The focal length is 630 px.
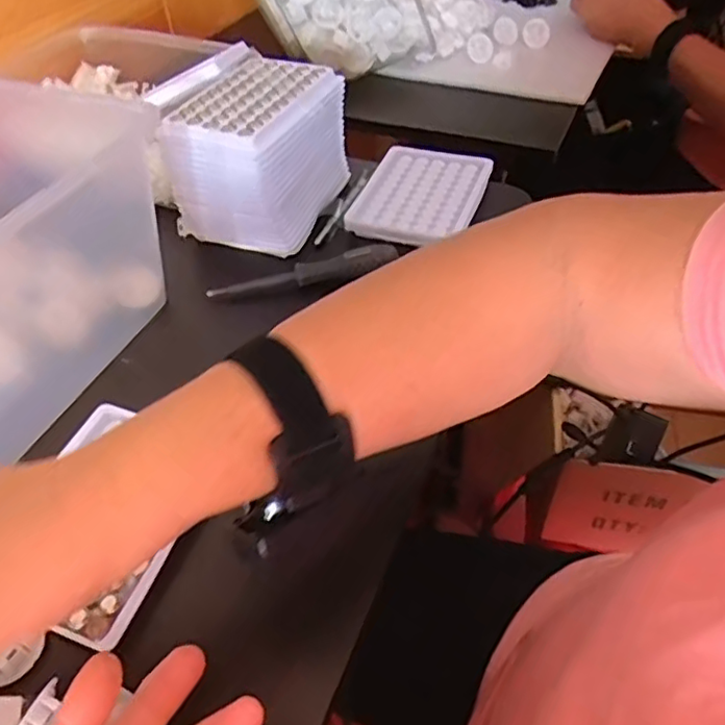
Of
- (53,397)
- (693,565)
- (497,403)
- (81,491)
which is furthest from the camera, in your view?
(53,397)

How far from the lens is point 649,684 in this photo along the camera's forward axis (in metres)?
0.230

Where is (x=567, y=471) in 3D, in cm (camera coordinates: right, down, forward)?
(19.1, 10.1, 59.0)

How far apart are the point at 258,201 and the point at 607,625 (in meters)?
0.360

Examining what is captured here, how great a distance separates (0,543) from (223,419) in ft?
0.262

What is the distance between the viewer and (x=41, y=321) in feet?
1.456

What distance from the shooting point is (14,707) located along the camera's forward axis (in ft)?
0.923

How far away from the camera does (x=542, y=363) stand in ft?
0.957

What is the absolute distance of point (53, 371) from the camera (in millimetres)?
425

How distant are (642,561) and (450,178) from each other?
37.6 cm

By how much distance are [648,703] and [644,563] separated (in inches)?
2.44

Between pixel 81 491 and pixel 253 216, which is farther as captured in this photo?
pixel 253 216

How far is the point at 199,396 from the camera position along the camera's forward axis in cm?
23.7

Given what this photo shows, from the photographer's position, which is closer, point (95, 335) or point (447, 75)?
point (95, 335)

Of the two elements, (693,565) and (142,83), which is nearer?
(693,565)

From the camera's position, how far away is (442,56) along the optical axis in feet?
2.368

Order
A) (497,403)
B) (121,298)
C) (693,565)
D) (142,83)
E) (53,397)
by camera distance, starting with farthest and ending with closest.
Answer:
(142,83) > (121,298) > (53,397) > (497,403) > (693,565)

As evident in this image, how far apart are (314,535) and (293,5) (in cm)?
54.3

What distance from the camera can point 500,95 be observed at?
2.306 ft

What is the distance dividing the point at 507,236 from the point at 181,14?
706mm

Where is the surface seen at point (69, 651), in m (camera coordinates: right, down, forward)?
(-0.140, 0.138, 0.303)

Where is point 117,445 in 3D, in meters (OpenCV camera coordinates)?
(-0.086, 0.029, 0.222)

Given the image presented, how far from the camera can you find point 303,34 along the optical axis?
25.71 inches
